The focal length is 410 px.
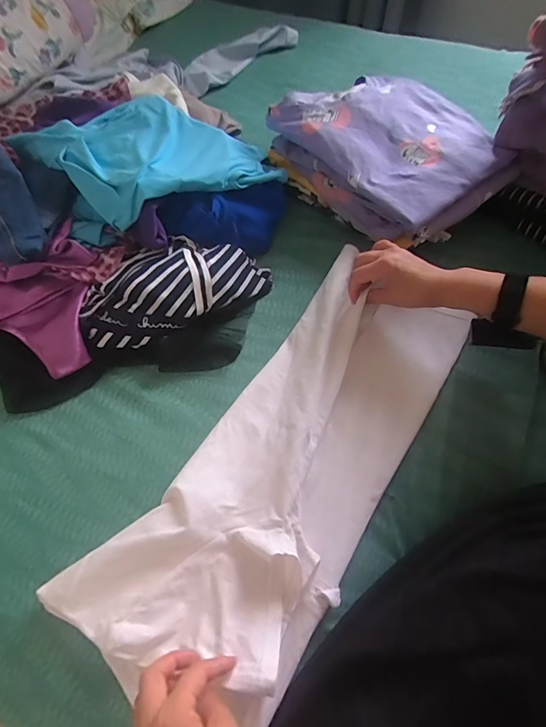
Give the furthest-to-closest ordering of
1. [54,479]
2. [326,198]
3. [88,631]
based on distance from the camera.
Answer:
[326,198] > [54,479] > [88,631]

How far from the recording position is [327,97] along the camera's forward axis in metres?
0.64

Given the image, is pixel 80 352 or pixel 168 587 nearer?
pixel 168 587

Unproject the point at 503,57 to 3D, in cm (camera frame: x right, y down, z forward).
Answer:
(58.2, -77.5, 100.0)

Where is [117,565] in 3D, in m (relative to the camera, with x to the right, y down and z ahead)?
(-0.161, 0.206, 0.436)

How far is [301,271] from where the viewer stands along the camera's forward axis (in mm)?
634

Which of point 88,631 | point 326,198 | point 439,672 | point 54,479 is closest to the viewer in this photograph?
point 439,672

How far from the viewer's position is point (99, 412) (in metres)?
0.53

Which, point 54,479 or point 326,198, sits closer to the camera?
point 54,479

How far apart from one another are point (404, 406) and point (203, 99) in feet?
2.58

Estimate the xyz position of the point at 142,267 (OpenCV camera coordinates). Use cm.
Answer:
(-18.0, -13.4, 55.4)

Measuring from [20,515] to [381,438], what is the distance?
1.424 feet

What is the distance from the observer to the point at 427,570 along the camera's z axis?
417mm

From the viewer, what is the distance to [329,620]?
1.488ft

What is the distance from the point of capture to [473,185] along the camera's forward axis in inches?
23.21

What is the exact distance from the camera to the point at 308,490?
0.49 metres

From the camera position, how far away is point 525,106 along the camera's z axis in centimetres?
59.1

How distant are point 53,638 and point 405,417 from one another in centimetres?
45.6

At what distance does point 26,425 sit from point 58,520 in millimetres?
132

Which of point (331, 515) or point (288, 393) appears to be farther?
point (288, 393)

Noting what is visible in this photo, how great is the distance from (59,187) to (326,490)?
1.843 ft

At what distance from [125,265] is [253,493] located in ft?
1.14

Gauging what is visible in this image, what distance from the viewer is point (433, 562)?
0.42 meters
